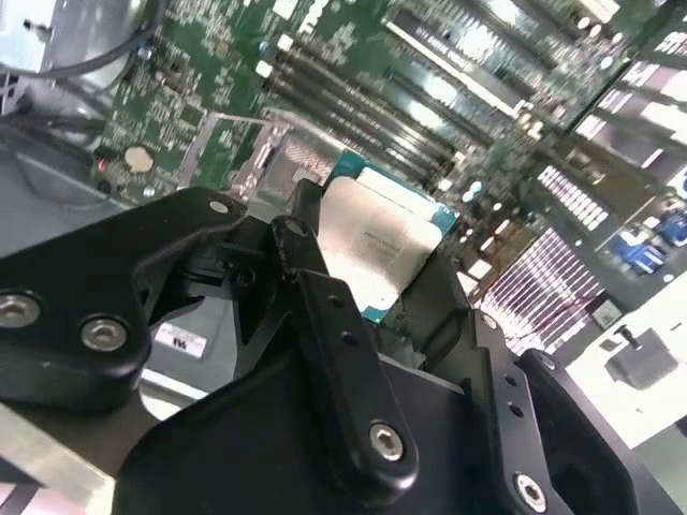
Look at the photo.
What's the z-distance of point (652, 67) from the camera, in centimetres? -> Approximately 28.6 cm
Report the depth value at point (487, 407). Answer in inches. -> Approximately 3.2 in
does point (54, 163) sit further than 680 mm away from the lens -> No
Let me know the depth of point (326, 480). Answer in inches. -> Approximately 2.4 in
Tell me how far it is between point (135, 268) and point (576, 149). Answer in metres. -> Approximately 0.286 m
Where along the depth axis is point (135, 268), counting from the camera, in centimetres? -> Approximately 7.5 cm
